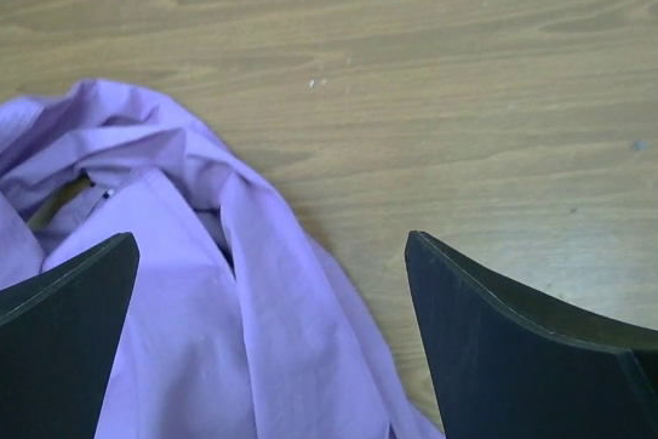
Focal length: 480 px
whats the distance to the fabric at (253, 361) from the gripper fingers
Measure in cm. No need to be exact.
9
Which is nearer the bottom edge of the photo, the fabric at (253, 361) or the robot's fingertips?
the fabric at (253, 361)
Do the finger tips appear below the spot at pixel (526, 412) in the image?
no
